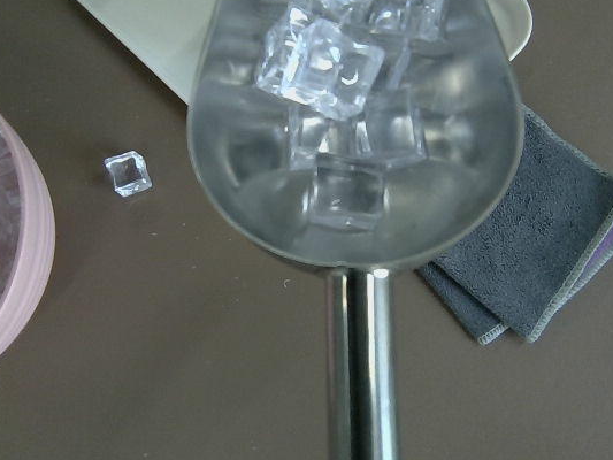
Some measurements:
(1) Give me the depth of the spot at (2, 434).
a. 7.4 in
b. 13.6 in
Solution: b.
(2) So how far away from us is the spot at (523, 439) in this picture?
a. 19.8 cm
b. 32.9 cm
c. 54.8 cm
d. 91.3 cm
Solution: b.
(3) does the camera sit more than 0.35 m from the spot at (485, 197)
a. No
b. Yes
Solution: a.
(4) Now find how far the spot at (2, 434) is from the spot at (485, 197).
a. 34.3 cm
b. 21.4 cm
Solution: a.
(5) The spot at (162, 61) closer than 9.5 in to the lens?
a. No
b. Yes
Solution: a.
